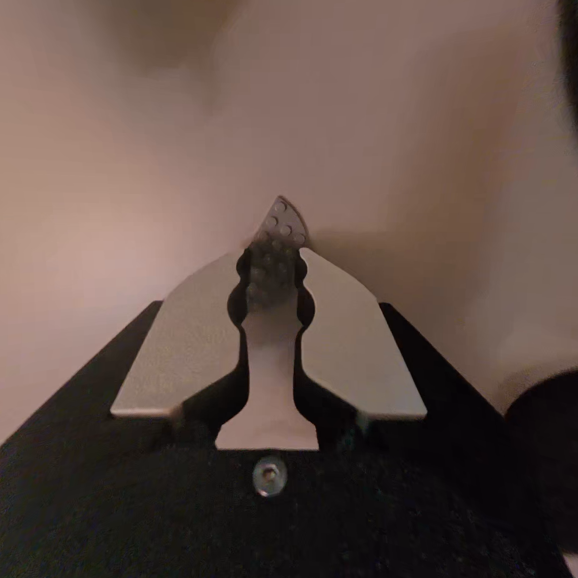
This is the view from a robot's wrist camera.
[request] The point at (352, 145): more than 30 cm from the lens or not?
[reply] no
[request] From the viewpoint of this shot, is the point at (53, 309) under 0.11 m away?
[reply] no
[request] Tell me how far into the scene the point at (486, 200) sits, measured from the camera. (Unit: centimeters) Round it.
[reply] 15 cm
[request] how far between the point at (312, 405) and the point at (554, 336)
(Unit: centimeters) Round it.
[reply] 18 cm
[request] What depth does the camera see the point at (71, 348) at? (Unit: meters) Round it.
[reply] 0.15 m
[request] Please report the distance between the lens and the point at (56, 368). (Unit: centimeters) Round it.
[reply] 16 cm
